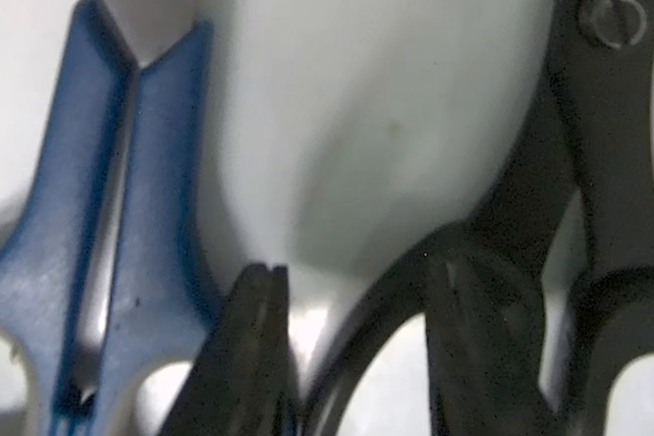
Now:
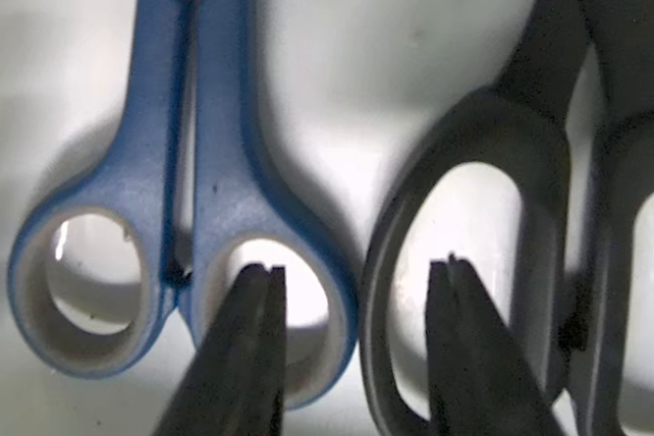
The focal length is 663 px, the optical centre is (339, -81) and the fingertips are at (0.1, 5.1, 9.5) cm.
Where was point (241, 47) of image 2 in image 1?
[187, 132]
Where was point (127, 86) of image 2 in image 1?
[35, 169]
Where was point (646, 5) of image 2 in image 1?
[640, 156]
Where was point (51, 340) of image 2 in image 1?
out of view
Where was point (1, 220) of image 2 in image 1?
out of view
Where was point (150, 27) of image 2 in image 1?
[74, 100]
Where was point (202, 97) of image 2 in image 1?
[131, 190]
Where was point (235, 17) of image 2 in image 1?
[183, 95]
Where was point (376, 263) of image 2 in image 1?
[319, 421]
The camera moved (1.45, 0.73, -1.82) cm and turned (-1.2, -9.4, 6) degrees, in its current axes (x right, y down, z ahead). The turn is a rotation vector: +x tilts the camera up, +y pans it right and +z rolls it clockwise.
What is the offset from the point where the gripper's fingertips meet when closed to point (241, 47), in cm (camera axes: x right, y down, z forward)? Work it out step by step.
In image 1: (187, 132)
Lens distortion: small
Corrected for the turn = (187, 132) rotated by (1.2, 9.4, -6) degrees = (320, 121)
Parallax in x = 320 - 241 = 79 px
Pixels from centre = 320 - 339 = -19 px
Depth = (focal length × move right - pixels from centre × move ahead) / parallax = (663 × 1.45 - (-19) × (-1.82)) / 79 = (961.35 - 34.58) / 79 = 926.77 / 79 = 11.7 cm
Right of the camera ≈ -1.7 cm
Down from the camera ≈ 2.1 cm
Offset = (right, down, depth) - fingertips = (-1.7, 2.1, 11.7) - (0.1, 5.1, 9.5) = (-1.8, -3.0, 2.2) cm
Between the fingers? no
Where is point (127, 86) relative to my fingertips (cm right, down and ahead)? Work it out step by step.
In image 1: (35, 169)
Lens distortion: small
Corrected for the turn = (35, 169) rotated by (1.2, 9.4, -6) degrees = (185, 163)
Parallax in y = 163 - 86 = 77 px
Pixels from centre = 163 - (-81) = 244 px
Depth = (focal length × move down - pixels from centre × move ahead) / parallax = (663 × 0.73 - 244 × (-1.82)) / 77 = (483.99 - (-444.08)) / 77 = 928.07 / 77 = 12.1 cm
Right of the camera ≈ -3.9 cm
Down from the camera ≈ 2.9 cm
Offset = (right, down, depth) - fingertips = (-3.9, 2.9, 12.1) - (0.1, 5.1, 9.5) = (-4.0, -2.2, 2.6) cm
Between the fingers? no
